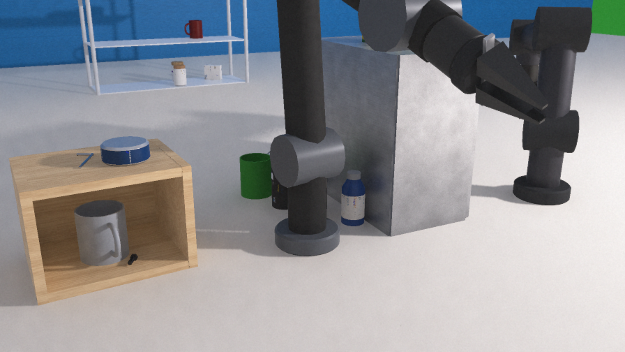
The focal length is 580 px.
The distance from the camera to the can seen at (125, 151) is 1019 millimeters.
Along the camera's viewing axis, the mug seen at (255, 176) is 1414 millimeters out.
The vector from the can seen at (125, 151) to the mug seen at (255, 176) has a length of 441 millimeters.
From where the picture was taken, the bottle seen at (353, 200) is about 1261 millimeters away.
